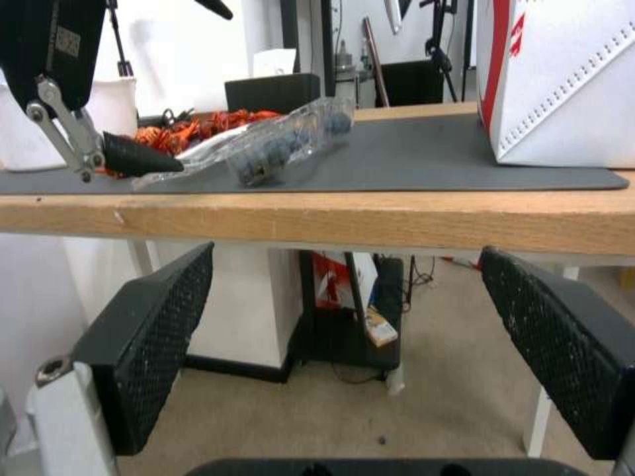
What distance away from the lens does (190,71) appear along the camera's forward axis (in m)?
0.93

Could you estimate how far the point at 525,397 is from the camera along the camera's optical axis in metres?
1.09

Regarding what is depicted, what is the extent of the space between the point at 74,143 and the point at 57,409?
20.6 cm

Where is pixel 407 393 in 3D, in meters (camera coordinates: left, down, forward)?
(-0.311, 0.406, 1.145)

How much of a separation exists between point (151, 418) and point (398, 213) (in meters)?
0.18

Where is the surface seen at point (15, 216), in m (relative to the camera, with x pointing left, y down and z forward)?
(0.327, -0.020, 0.340)

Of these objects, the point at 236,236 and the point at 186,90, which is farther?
the point at 186,90

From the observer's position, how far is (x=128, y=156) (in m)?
0.24

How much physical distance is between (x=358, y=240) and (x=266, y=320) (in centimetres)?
98.3

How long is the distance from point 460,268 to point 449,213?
1.74 meters

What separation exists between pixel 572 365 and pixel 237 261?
1115 mm

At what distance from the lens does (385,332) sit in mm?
1252

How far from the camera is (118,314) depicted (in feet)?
0.26

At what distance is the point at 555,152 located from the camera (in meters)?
0.26

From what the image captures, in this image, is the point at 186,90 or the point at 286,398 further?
the point at 286,398

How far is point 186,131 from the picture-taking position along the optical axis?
1.910 ft

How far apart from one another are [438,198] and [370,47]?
255.3cm

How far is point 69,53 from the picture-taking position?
0.630 ft

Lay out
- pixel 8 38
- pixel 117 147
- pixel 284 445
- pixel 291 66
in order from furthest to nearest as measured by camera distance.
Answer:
pixel 284 445 → pixel 291 66 → pixel 117 147 → pixel 8 38

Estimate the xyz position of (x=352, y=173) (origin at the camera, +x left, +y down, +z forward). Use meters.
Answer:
(-0.031, -0.049, 0.308)

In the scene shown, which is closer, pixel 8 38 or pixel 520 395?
pixel 8 38

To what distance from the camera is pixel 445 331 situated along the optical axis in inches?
54.55

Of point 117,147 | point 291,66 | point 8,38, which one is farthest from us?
point 291,66
